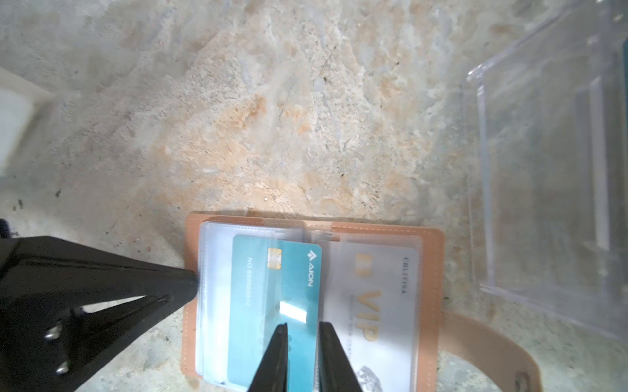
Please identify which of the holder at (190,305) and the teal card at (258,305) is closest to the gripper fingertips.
teal card
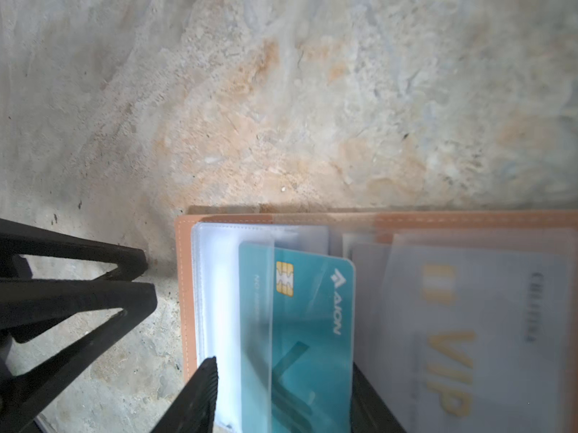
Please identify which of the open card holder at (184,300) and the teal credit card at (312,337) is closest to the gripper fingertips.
teal credit card
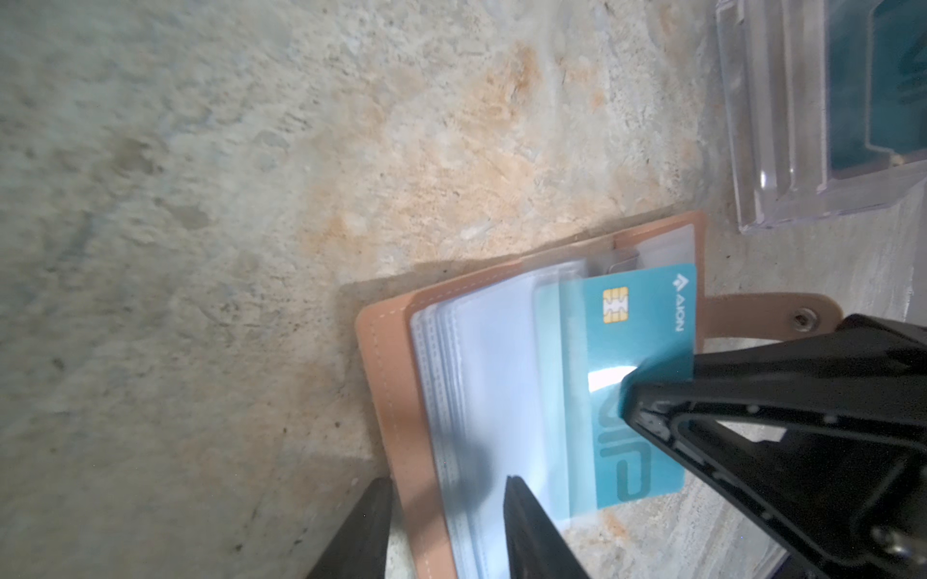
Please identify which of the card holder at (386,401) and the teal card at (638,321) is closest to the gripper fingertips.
card holder
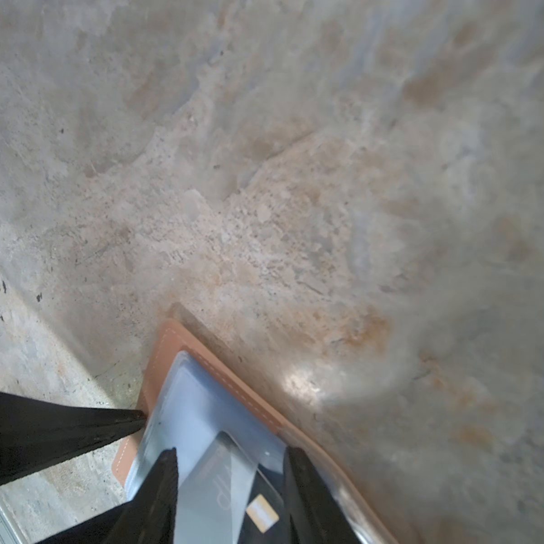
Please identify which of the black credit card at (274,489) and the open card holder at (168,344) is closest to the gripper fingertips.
black credit card
